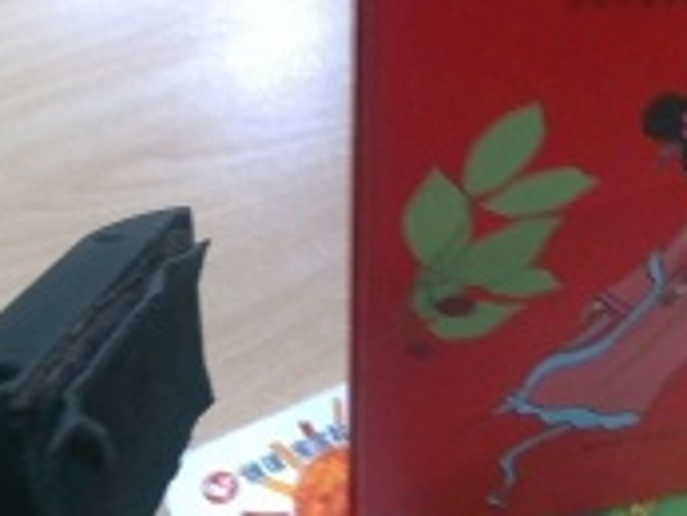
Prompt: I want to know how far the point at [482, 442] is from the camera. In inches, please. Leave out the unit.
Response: 5.9

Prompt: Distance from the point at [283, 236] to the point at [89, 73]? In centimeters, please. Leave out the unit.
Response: 9.4

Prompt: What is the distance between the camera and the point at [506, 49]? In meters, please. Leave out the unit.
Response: 0.100

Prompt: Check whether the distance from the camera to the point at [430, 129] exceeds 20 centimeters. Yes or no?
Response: no

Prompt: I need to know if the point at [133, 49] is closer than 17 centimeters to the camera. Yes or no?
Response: no

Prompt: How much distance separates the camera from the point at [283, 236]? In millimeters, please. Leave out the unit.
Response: 236

